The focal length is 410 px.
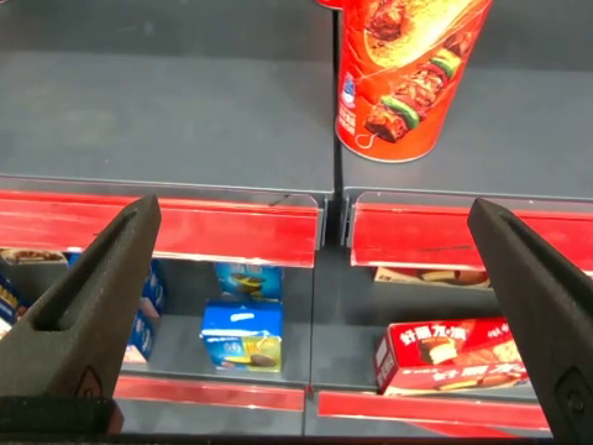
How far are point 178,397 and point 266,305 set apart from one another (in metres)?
0.184

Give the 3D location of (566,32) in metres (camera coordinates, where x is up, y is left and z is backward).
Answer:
(0.153, -0.217, -0.327)

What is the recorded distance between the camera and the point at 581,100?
0.278 m

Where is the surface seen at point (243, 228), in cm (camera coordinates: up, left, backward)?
(-0.3, 3.1, -23.6)

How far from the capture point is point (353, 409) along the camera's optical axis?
505 millimetres

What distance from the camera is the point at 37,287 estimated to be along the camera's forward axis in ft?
1.728

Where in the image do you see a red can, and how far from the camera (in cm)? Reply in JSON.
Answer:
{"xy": [402, 74], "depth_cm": 20.3}

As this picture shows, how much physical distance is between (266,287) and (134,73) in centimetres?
30.0

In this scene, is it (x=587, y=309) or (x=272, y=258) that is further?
(x=272, y=258)

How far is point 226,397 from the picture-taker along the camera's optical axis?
0.498 m

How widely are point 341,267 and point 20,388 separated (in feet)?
1.766

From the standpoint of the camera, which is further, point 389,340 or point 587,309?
point 389,340

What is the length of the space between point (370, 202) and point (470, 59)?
0.540 feet

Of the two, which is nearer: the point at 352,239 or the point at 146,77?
the point at 352,239

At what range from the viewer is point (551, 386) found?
0.087m

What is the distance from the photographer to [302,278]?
1.895 feet

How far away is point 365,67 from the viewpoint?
0.683 feet

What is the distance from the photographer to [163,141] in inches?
10.28
